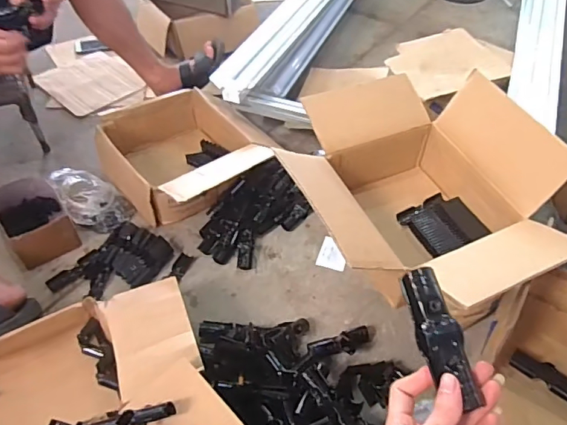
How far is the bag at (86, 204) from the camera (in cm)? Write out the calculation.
Edges: (60, 169), (111, 231)
True size ≈ 20.7 cm
Size in the image = √((111 − 60)² + (231 − 169)²) = 80 px
Focal length ≈ 480 px
Depth = focal length × true size / size in the image = 480 × 20.7 / 80 = 124.2 cm
